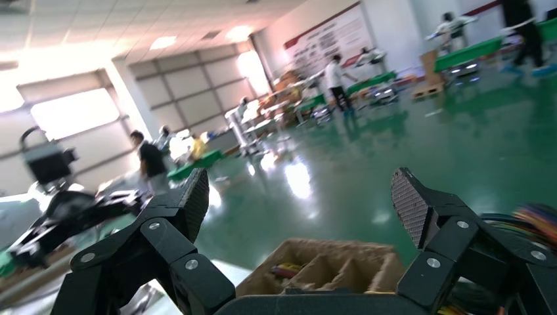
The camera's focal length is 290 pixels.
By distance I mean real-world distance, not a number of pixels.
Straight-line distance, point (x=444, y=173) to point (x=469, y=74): 13.6 feet.
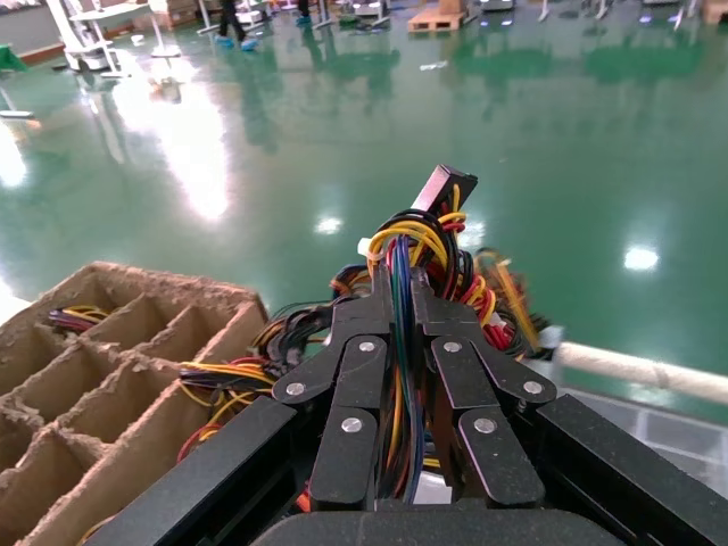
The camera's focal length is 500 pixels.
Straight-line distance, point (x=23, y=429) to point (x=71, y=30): 21.7 feet.
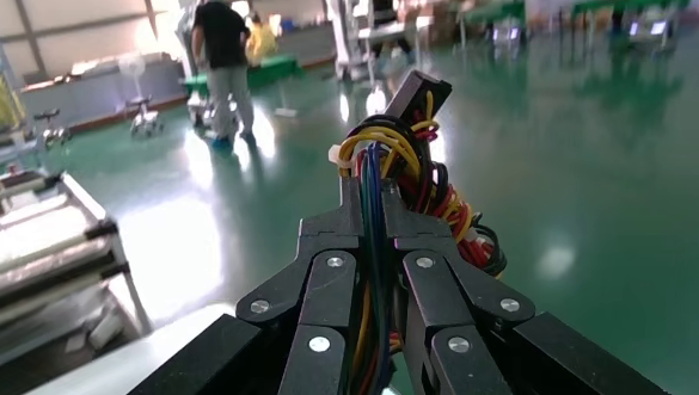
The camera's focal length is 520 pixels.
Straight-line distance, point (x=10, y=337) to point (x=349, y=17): 18.1 feet.
